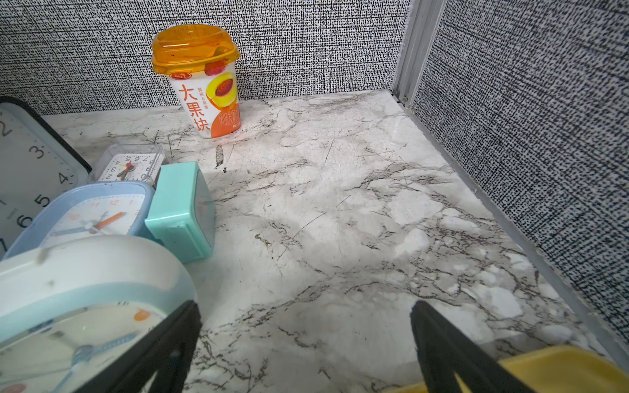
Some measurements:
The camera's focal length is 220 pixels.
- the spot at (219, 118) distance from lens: 30 cm
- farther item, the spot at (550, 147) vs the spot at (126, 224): the spot at (550, 147)
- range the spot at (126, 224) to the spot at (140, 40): 30 cm
